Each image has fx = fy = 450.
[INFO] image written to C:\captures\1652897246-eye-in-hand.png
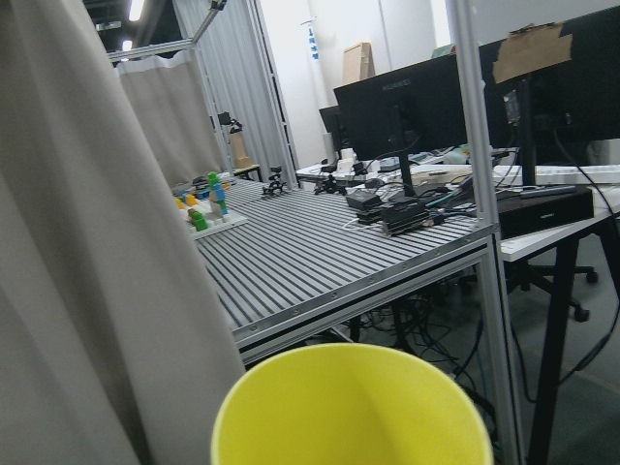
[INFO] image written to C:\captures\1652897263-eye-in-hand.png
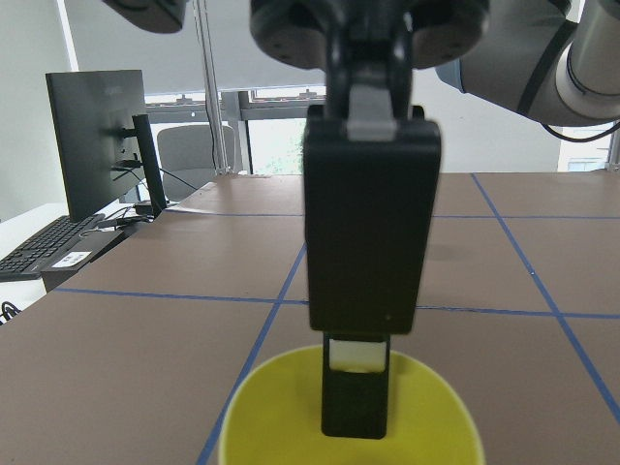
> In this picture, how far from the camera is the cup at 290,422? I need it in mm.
178
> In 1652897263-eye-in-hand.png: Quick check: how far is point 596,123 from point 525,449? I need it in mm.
301
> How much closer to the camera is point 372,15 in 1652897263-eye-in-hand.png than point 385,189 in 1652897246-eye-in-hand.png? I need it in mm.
1400
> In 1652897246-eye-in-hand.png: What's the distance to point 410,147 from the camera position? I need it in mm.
1344
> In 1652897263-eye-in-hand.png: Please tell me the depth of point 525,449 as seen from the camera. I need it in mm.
417
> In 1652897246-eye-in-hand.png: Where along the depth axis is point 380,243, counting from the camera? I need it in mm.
1035
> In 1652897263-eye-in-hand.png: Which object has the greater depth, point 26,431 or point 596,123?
point 26,431
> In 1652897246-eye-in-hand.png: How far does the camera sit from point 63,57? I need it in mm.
575
